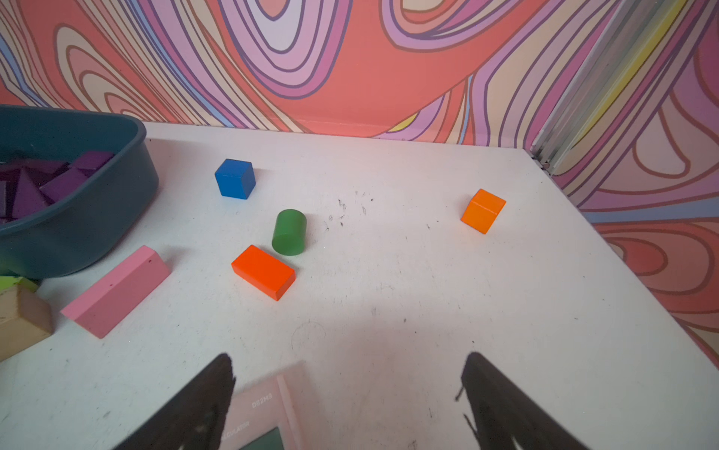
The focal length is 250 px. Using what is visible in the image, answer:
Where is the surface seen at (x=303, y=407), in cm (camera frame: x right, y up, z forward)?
(-2.9, -11.2, 16.6)

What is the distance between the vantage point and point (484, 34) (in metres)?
0.350

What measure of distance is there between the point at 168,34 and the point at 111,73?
0.397ft

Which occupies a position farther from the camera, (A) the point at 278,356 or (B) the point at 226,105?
(B) the point at 226,105

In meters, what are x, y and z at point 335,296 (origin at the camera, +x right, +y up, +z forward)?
(-0.010, -0.058, 0.220)

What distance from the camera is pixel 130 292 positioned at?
0.193m

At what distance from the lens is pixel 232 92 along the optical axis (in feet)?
1.330

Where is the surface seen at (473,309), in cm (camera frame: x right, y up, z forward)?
(11.1, -6.9, 22.1)

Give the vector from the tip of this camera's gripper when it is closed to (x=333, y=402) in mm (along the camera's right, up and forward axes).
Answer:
(-10, -60, 74)

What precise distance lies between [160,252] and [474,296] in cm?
29.4

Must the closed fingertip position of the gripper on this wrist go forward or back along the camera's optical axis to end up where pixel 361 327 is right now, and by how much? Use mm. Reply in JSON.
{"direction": "forward", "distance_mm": 109}

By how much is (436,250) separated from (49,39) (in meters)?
0.598

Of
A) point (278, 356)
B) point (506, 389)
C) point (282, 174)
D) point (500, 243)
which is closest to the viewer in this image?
point (506, 389)

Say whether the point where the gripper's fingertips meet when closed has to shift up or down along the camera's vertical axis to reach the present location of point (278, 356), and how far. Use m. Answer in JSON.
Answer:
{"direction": "down", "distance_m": 0.040}

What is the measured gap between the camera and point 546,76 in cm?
38.2

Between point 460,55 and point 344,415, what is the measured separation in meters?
0.434

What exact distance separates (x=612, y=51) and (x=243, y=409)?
1.828 feet

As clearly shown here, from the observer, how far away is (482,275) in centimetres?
24.6

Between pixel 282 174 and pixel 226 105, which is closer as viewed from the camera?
pixel 282 174

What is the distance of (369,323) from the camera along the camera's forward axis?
0.206 meters

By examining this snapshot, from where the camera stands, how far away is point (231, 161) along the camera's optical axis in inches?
11.32

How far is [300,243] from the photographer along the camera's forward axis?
23.4cm

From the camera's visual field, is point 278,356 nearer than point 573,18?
Yes

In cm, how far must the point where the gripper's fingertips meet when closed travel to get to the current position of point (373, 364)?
10.3

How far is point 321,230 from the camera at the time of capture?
0.886 feet

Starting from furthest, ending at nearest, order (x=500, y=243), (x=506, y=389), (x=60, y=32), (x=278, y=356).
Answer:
1. (x=60, y=32)
2. (x=500, y=243)
3. (x=278, y=356)
4. (x=506, y=389)

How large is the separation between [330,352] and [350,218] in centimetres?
13.6
